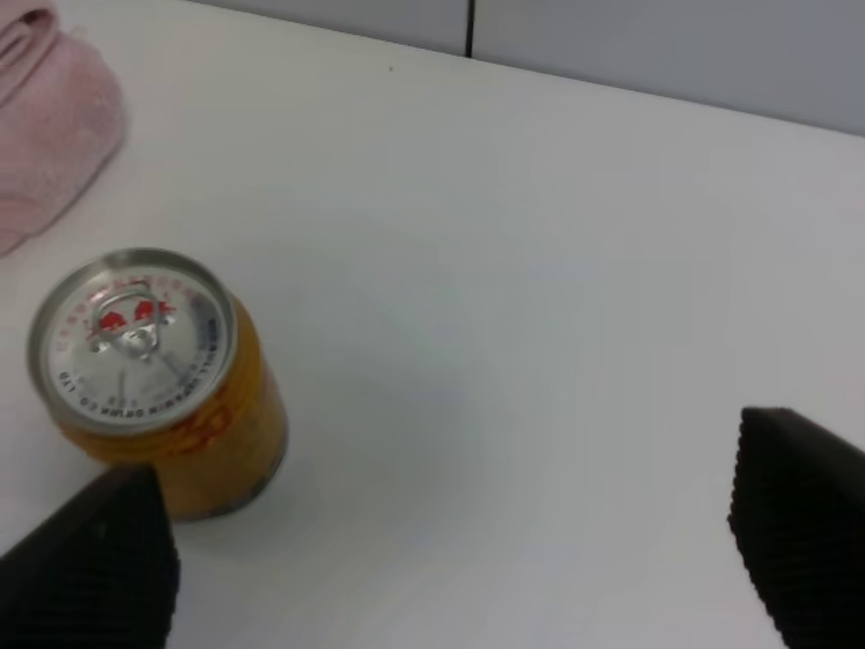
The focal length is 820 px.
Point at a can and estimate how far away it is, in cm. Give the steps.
Position in the image: (152, 375)
Endpoints: (92, 455), (242, 305)
Size in the image = √((242 - 92)² + (455 - 305)²) = 212 px
Physical size ≈ 5.8 cm
Distance = focal length × physical size / size in the image = 820 × 5.8 / 212 = 22.4 cm
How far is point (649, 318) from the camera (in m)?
0.343
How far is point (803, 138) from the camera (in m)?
0.390
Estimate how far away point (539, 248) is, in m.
0.356
